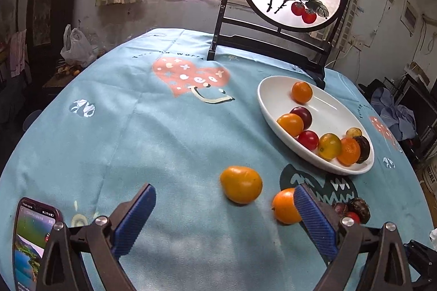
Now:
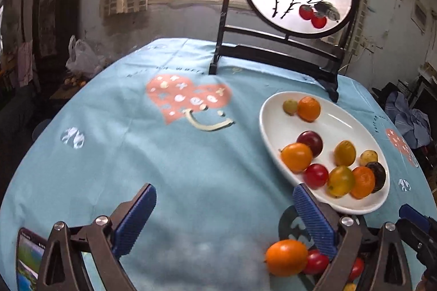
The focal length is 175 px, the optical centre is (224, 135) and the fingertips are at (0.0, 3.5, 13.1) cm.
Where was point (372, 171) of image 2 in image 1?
[358, 143]
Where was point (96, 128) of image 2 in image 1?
[106, 99]
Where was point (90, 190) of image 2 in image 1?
[102, 152]
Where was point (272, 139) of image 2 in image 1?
[269, 109]
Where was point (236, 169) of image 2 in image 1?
[239, 134]
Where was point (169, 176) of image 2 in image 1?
[181, 138]
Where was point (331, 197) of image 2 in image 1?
[322, 159]
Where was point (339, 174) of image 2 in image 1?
[328, 139]
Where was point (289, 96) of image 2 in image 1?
[283, 79]
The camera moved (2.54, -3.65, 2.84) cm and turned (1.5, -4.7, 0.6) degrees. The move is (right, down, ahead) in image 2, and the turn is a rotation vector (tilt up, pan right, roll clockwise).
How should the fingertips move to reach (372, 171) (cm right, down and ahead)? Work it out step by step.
Match in image 1: (358, 143)
Lens distortion: too large to triangulate
Depth by eye ≈ 18.0 cm
Right of the camera ≈ 21.4 cm
Down from the camera ≈ 5.3 cm
From the fingertips = (right, down, depth) - fingertips = (21.4, 5.3, 18.0) - (0.0, 3.5, 13.1) = (21.4, 1.8, 4.9) cm
Is that point where the fingertips would close? no
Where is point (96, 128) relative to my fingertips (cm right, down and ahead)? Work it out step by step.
Match in image 1: (106, 99)
Lens distortion: too large to triangulate
Depth by eye ≈ 20.6 cm
Right of the camera ≈ -18.5 cm
Down from the camera ≈ -1.0 cm
From the fingertips = (right, down, depth) - fingertips = (-18.5, -1.0, 20.6) - (0.0, 3.5, 13.1) = (-18.5, -4.5, 7.5) cm
Is that point where the fingertips would close? no
